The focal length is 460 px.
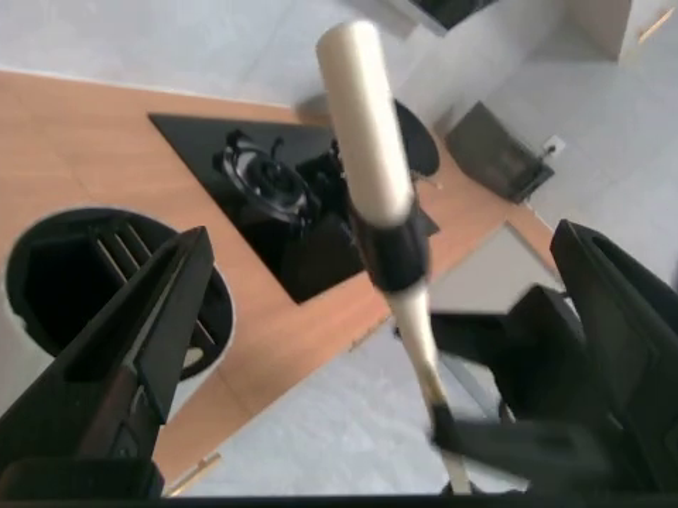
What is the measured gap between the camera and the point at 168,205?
645 mm

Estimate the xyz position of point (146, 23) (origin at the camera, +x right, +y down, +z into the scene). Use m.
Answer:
(-0.293, -0.352, 0.708)

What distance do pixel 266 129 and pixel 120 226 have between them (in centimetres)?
71.8

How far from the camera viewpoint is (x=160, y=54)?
2.541 ft

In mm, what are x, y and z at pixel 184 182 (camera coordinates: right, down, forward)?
(-234, -108, 704)

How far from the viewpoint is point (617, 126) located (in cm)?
173.7

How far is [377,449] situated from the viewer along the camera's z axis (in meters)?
1.722

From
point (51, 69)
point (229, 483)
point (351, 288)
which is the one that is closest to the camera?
point (51, 69)

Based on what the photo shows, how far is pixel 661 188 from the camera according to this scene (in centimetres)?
169.8

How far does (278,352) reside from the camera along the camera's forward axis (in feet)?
1.976

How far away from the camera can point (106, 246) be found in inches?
11.12

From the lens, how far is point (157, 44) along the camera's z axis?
2.473 ft

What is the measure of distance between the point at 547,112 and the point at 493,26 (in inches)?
21.87

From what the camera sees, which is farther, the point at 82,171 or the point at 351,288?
the point at 351,288

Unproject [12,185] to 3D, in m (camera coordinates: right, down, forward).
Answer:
(-0.349, -0.073, 0.498)

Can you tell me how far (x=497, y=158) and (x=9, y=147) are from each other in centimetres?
155.2

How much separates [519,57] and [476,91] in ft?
0.715

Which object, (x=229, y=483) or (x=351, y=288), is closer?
(x=351, y=288)

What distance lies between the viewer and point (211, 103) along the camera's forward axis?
3.009 feet

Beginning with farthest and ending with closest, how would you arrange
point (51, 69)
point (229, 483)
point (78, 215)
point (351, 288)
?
point (229, 483)
point (351, 288)
point (51, 69)
point (78, 215)

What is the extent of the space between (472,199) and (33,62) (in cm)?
132.1

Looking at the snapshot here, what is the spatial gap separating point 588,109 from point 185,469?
1915 millimetres

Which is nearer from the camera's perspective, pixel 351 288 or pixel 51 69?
pixel 51 69
